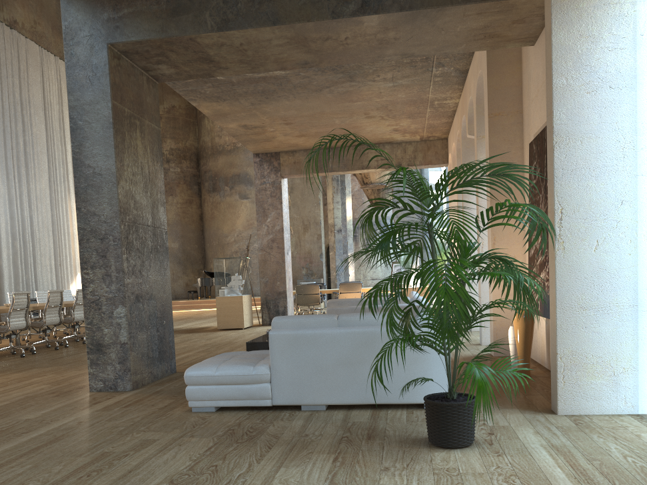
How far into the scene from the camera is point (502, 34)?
595 cm

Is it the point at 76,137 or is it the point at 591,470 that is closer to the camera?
the point at 591,470

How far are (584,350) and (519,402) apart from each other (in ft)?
2.27

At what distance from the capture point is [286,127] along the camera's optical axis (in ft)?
37.2

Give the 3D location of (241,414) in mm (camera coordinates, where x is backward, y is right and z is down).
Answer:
(-4297, -621, 1296)

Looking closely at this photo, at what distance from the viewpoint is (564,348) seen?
389 centimetres

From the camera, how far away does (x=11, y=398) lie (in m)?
5.39

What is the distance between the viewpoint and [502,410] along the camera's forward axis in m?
4.08

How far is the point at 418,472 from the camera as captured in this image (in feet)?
9.27

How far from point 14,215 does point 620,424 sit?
56.8 feet

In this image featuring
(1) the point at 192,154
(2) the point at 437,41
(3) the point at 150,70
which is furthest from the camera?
(1) the point at 192,154

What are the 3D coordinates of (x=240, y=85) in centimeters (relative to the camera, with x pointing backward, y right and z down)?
(-888, -121, -225)

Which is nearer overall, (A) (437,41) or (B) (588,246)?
(B) (588,246)

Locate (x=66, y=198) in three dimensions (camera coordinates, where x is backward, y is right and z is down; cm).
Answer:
(-1981, -855, -143)

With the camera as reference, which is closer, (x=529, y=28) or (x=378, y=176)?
(x=529, y=28)

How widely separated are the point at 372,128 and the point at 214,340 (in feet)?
16.6

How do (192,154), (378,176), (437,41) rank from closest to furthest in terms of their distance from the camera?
(437,41)
(378,176)
(192,154)

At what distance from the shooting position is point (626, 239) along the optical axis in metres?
3.88

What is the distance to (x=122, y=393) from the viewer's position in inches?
213

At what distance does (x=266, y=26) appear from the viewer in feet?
18.1

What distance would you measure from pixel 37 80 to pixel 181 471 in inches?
747

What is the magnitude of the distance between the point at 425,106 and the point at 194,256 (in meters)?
20.2

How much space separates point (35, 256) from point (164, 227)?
43.0 feet
